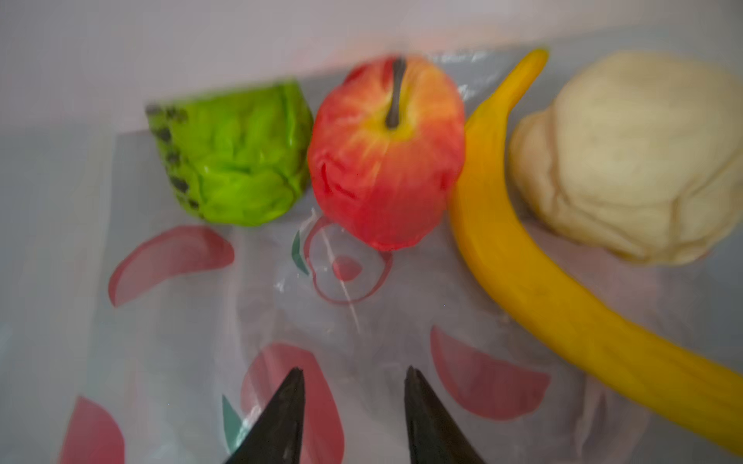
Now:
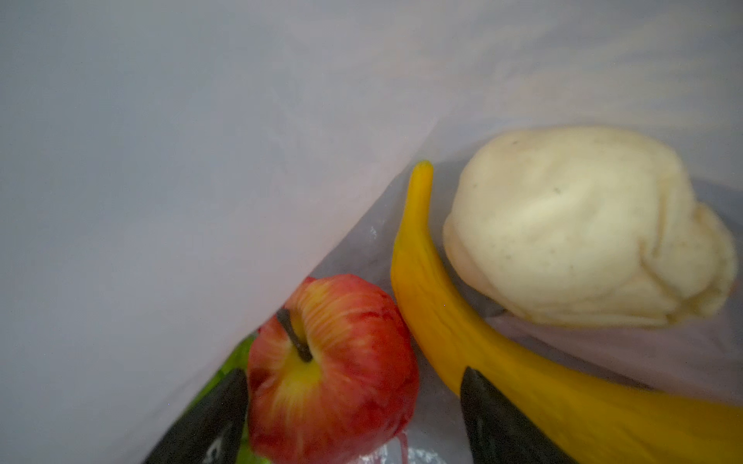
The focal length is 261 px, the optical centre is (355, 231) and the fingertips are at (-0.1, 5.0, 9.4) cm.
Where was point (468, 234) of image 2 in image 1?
[568, 110]
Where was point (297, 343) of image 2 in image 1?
[395, 100]
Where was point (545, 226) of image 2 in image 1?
[639, 128]
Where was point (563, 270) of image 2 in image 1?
[629, 168]
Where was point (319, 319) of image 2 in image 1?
[434, 88]
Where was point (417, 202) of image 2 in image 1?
[515, 82]
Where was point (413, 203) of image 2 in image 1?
[511, 85]
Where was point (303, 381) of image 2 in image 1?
[386, 135]
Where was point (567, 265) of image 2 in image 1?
[635, 165]
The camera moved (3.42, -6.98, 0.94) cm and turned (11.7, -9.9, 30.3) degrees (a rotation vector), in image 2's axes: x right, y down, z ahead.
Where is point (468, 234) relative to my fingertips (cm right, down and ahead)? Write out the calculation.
In image 1: (568, 110)
Lens distortion: small
With the camera's turn undone = (568, 110) rotated by (-11.7, 9.9, -30.3) degrees = (537, 55)
Disparity in y = 55 - 234 = -179 px
Pixels from centre = 55 - 231 = -176 px
Depth = (focal length · move down - pixels from centre · move ahead) / disparity = (261 · (-6.98) - (-176) · 0.94) / (-179) = (-1821.78 - (-165.44)) / (-179) = -1656.34 / (-179) = 9.3 cm
Right of the camera = (x - centre x) · depth / focal length = (468 - 355) · 9.3 / 261 = 4.0 cm
Down from the camera = (y - centre y) · depth / focal length = (234 - 231) · 9.3 / 261 = 0.1 cm
Offset = (right, down, depth) - fingertips = (4.0, 0.1, 9.3) - (-0.1, 5.0, 9.4) = (4.1, -4.9, -0.1) cm
Between the fingers? no
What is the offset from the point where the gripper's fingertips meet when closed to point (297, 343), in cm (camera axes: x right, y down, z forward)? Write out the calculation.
In image 1: (395, 100)
Lens distortion: small
With the camera's turn undone = (395, 100) rotated by (-11.7, 9.9, -30.3) degrees = (380, 144)
Disparity in y = 144 - 343 = -199 px
Pixels from centre = 144 - 231 = -87 px
Depth = (focal length · move down - pixels from centre · move ahead) / disparity = (261 · (-6.98) - (-87) · 0.94) / (-199) = (-1821.78 - (-81.78)) / (-199) = -1740 / (-199) = 8.7 cm
Right of the camera ≈ -2.0 cm
Down from the camera ≈ 3.5 cm
Offset = (right, down, depth) - fingertips = (-2.0, 3.5, 8.7) - (-0.1, 5.0, 9.4) = (-1.9, -1.5, -0.7) cm
Between the fingers? maybe
